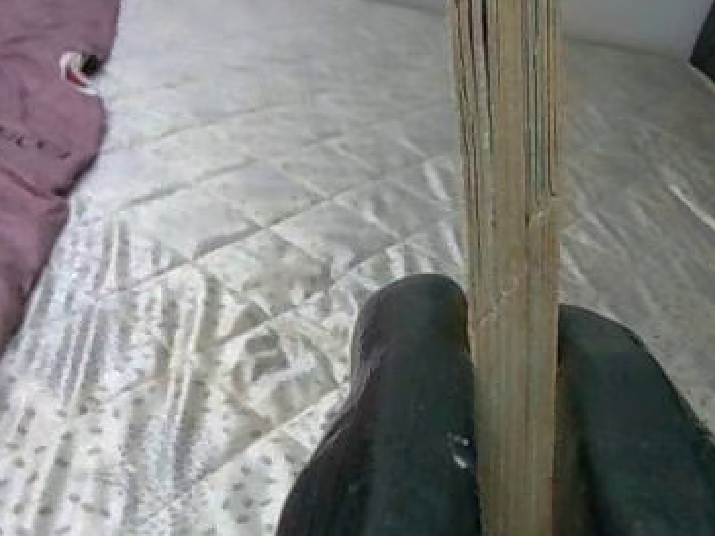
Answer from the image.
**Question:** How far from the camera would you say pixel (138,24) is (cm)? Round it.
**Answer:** Approximately 114 centimetres.

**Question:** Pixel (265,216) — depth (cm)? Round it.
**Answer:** Approximately 82 centimetres.

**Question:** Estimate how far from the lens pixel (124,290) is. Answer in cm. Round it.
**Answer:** Approximately 69 centimetres.

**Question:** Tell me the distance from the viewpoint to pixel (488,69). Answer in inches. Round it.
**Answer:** Approximately 3 inches.

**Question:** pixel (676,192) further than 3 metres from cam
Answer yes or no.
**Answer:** No.

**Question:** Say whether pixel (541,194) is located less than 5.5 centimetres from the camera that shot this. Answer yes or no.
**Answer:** No.

